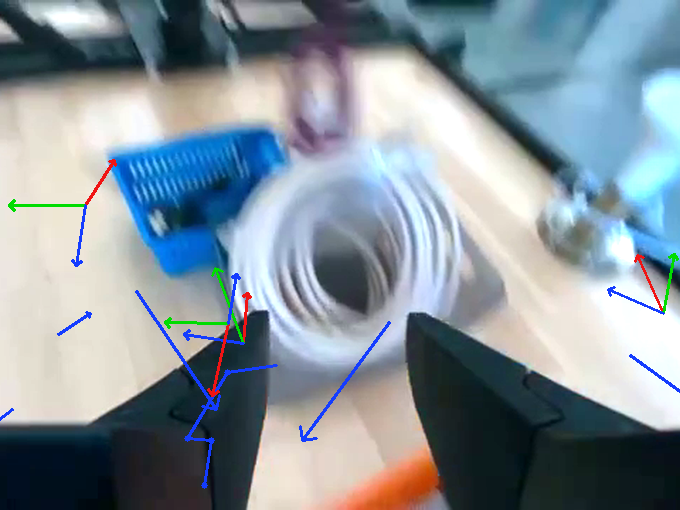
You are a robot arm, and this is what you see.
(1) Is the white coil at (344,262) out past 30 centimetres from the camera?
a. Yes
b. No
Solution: a
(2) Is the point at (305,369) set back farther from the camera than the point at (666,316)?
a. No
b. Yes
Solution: a
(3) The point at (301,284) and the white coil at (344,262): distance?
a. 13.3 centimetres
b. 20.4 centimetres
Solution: a
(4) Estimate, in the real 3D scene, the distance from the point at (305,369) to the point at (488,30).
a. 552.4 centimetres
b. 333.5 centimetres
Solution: b
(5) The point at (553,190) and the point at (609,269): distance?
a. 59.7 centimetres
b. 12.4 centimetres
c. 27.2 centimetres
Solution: b
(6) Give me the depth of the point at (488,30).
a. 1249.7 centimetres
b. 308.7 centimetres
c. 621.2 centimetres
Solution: b
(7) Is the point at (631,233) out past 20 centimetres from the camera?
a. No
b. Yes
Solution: b
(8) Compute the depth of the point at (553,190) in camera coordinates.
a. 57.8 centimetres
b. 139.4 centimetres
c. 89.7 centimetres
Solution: a
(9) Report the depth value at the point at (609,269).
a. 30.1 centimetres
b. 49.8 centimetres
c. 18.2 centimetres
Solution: b
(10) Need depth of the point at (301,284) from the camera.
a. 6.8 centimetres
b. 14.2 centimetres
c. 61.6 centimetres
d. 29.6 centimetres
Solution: d
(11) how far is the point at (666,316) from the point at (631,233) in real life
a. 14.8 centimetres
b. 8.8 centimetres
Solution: b
